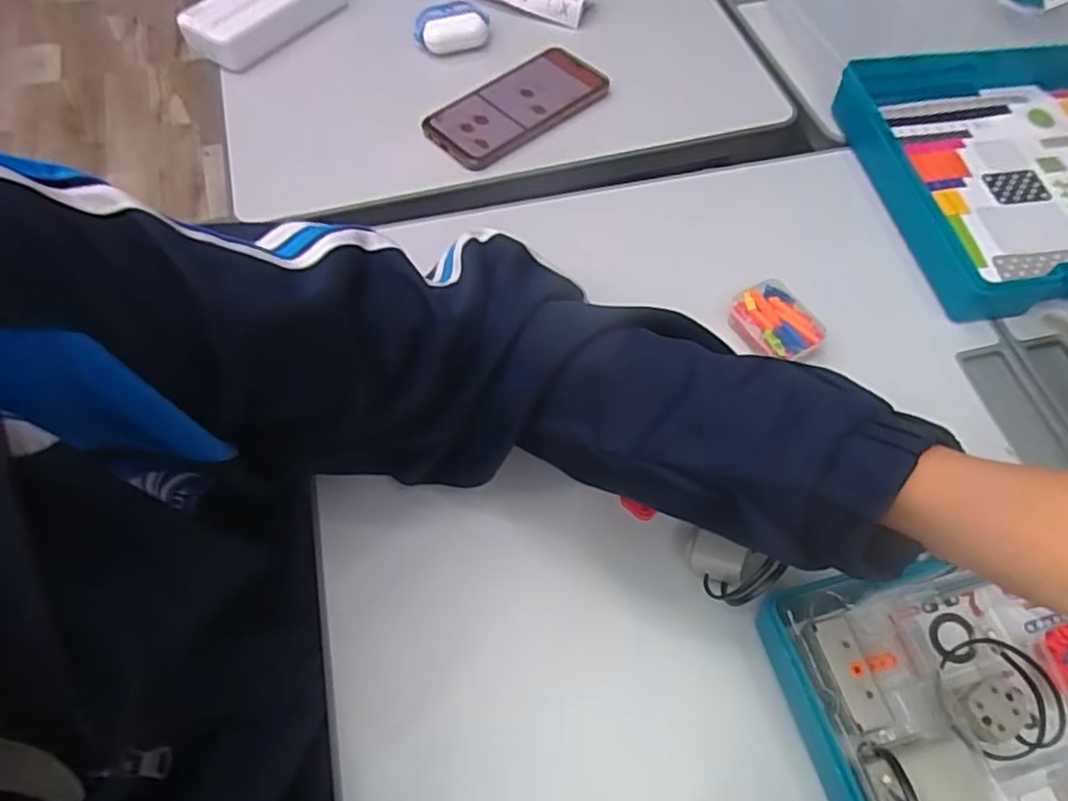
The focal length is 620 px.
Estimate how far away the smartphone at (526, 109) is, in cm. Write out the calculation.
Edges: (444, 152), (595, 68)
Physical size across the view: about 15.2 cm
Apparent size = sqrt((595 - 444)^2 + (152 - 68)^2) = 173 px
Depth = focal length * physical size / apparent size = 620 * 15.2 / 173 = 54.5 cm
